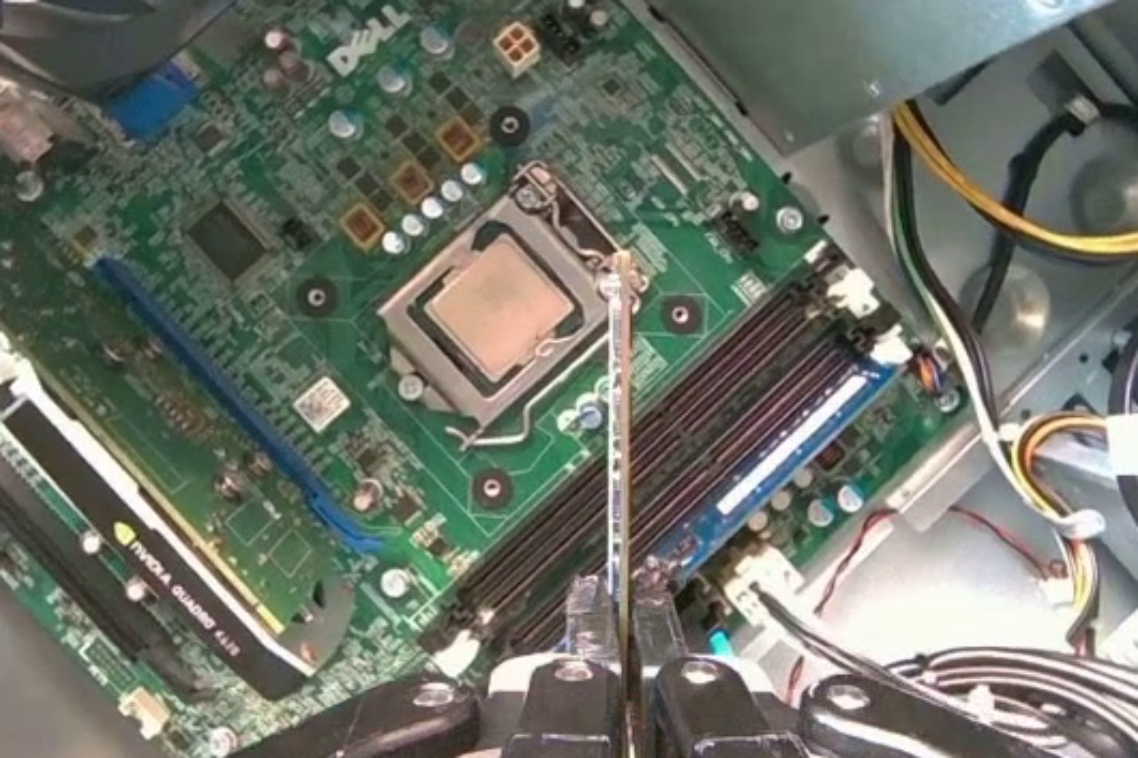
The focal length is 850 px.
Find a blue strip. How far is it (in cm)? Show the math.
Pixel: (114, 270)
Endpoints: (102, 260), (368, 551)
Apparent size = sqrt((368 - 102)^2 + (551 - 260)^2) = 394 px
Physical size ≈ 10.9 cm
Depth = focal length * physical size / apparent size = 850 * 10.9 / 394 = 23.5 cm
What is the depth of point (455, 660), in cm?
22.8
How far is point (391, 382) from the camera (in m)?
0.249
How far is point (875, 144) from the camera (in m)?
0.271
